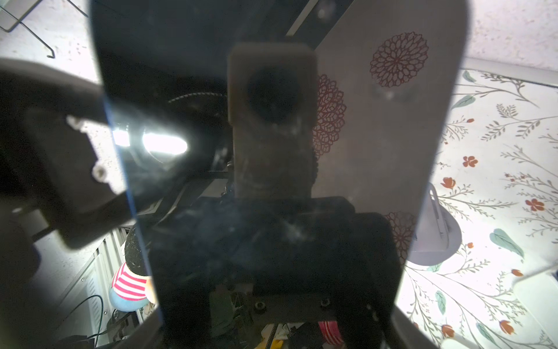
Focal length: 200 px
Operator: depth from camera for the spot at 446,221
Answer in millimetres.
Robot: About 259 mm
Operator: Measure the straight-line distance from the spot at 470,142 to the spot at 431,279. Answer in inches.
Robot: About 7.4 in
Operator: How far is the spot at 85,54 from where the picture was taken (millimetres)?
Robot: About 369 mm
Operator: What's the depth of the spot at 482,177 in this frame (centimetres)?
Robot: About 26.0 cm
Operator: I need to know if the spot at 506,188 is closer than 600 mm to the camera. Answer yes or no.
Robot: Yes
